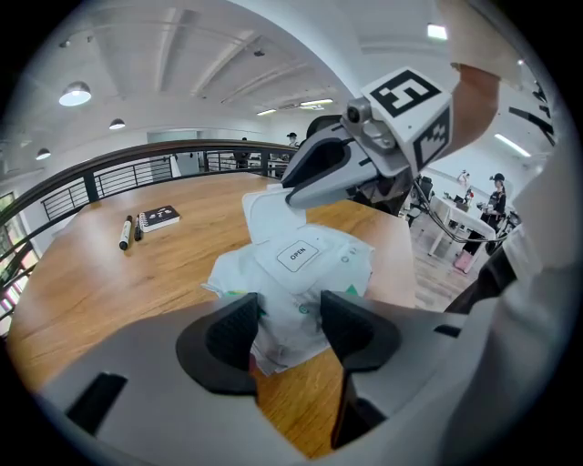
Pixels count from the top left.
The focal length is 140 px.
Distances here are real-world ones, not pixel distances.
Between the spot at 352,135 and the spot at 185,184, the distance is 27 in.
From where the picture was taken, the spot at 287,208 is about 6 in away.
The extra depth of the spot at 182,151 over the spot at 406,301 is 20 in.
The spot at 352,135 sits 5 in from the camera.
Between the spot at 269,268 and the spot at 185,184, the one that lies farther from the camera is the spot at 185,184.
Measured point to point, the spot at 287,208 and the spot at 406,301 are 8 in apart.
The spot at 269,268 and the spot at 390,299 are 6 in apart.
